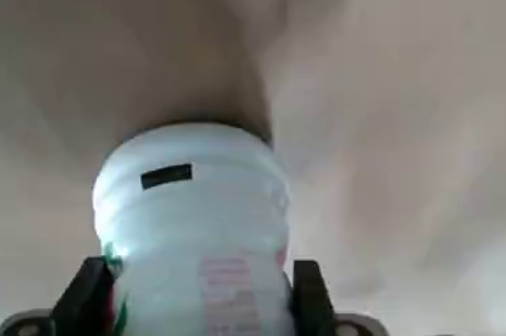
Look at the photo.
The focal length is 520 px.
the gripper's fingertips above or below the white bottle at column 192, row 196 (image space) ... below
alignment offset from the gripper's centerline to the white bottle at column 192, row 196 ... 0 cm to the left; 3 cm up
